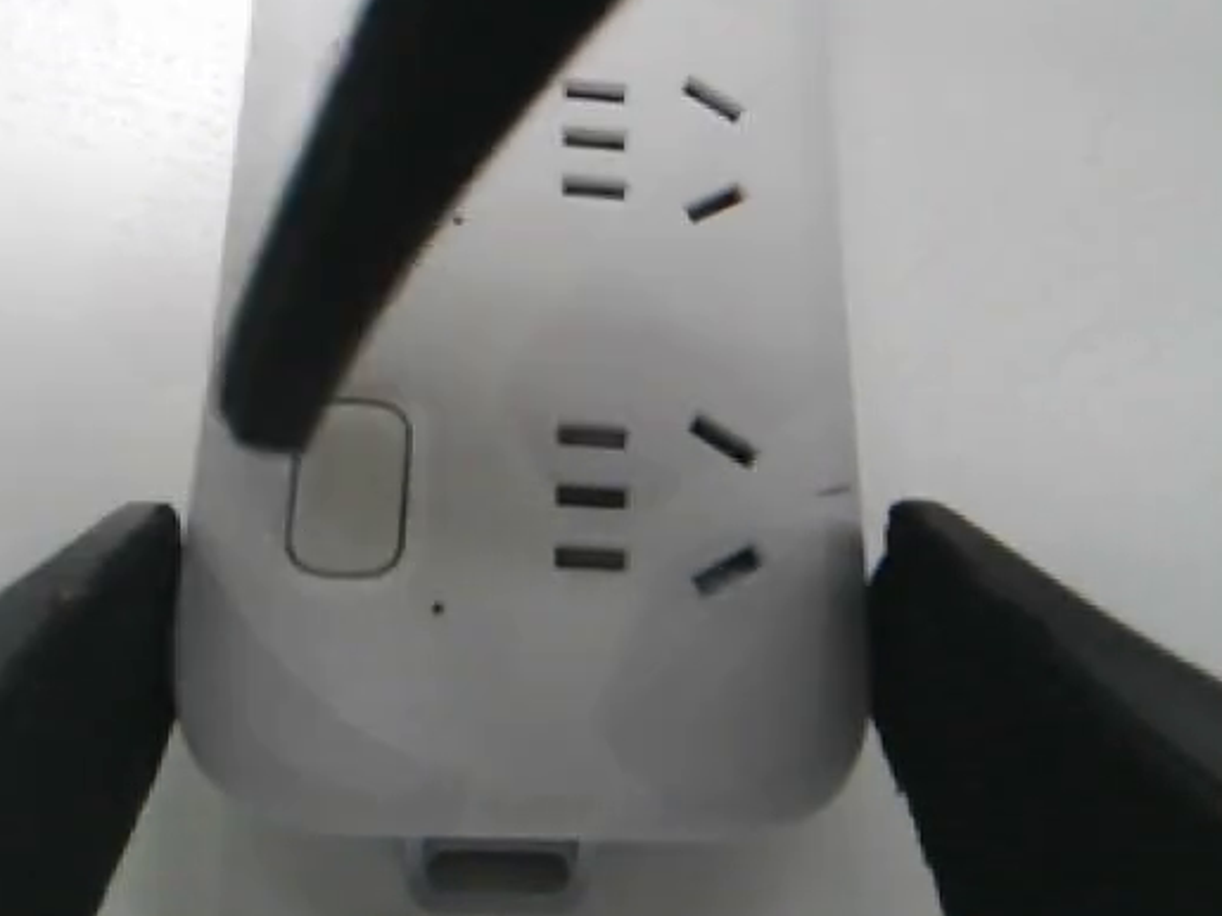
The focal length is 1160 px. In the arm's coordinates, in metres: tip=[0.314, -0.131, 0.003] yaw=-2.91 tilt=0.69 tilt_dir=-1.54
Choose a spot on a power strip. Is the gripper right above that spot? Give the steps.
Power strip: at (530, 663)
Spot straight below the gripper: (541, 635)
Offset right in the image ≈ -0.002 m
Offset up in the image ≈ -0.004 m
Image right, in the arm's axes = (cos(yaw), sin(yaw)) = (cos(-2.91), sin(-2.91)) = (-0.973, -0.230)
Image up, in the arm's axes = (-sin(yaw), cos(yaw)) = (0.230, -0.973)
Move = offset right × image right + offset up × image up = -0.002 × (-0.973, -0.230) + (-0.004) × (0.230, -0.973) = (0.001, 0.004) m
New position = tip + move = (0.314, -0.131) + (0.001, 0.004) = (0.315, -0.127) m
Length of the move = √(0.001² + 0.004²) = 0.004 m
Lined up (within 0.02 m)? 0.004 < 0.02, so yes
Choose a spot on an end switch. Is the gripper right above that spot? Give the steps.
End switch: at (345, 492)
Spot straight below the gripper: (541, 635)
Offset right in the image ≈ -0.021 m
Offset up in the image ≈ 0.013 m
Image right, in the arm's axes = (cos(yaw), sin(yaw)) = (cos(-2.91), sin(-2.91)) = (-0.973, -0.230)
Image up, in the arm's axes = (-sin(yaw), cos(yaw)) = (0.230, -0.973)
Move = offset right × image right + offset up × image up = -0.021 × (-0.973, -0.230) + 0.013 × (0.230, -0.973) = (0.023, -0.008) m
New position = tip + move = (0.314, -0.131) + (0.023, -0.008) = (0.337, -0.139) m
Length of the move = √(0.023² + (-0.008)²) = 0.024 m
Lined up (within 0.02 m)? 0.024 ≥ 0.02, so no
